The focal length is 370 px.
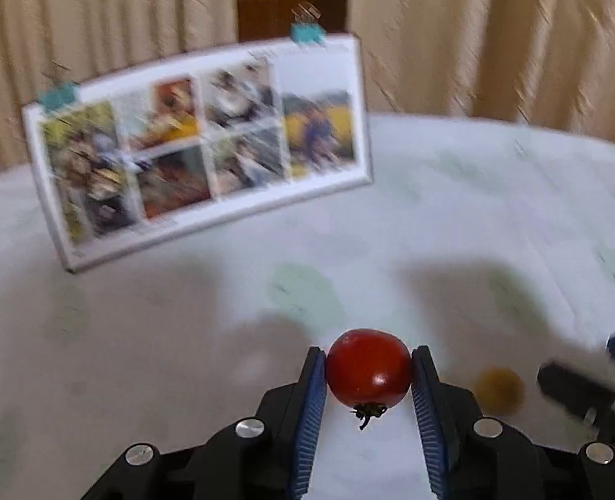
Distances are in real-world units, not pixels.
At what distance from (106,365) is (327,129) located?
0.259 m

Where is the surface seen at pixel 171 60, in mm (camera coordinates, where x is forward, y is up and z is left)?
(250, 145, 111)

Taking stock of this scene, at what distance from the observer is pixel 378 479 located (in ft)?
0.508

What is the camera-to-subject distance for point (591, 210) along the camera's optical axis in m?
0.316

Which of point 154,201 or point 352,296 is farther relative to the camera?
point 154,201

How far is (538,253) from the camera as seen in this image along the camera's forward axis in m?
0.271

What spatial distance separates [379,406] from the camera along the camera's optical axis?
113mm

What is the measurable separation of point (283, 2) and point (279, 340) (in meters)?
0.595

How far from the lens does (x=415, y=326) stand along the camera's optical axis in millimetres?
226

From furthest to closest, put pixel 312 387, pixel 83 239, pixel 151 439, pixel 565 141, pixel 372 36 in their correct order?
1. pixel 372 36
2. pixel 565 141
3. pixel 83 239
4. pixel 151 439
5. pixel 312 387

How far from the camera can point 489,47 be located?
582 mm

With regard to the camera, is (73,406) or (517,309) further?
(517,309)

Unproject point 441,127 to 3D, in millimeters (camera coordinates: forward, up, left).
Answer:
(409, 149, -157)

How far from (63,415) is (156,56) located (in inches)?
19.80

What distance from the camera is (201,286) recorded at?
0.260 metres

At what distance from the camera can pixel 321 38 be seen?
0.286 m

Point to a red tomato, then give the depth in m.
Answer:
(368,366), 0.112 m

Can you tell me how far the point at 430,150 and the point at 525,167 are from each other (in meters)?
0.118
